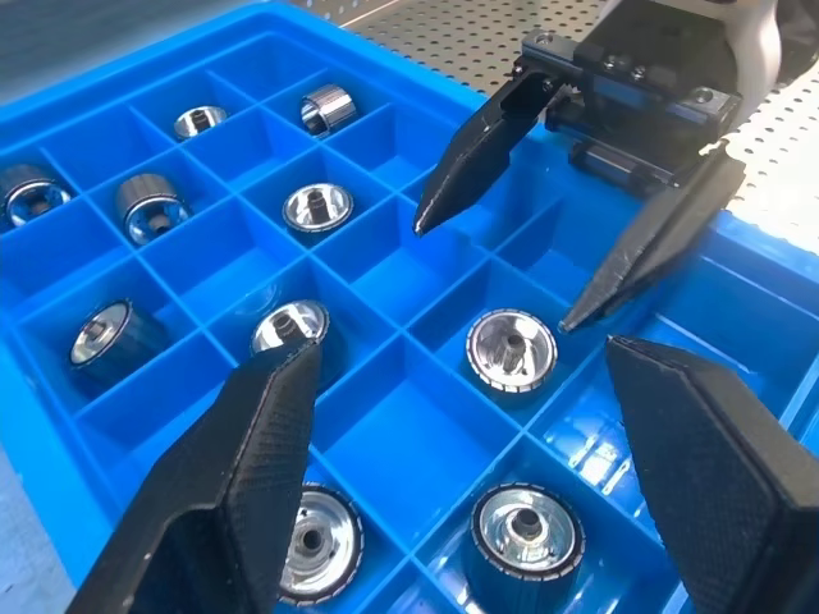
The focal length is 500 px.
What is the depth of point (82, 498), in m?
0.139
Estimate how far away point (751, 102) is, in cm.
15.9
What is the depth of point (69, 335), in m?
0.210
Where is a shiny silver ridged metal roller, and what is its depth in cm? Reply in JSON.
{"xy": [151, 207], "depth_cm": 24.5}
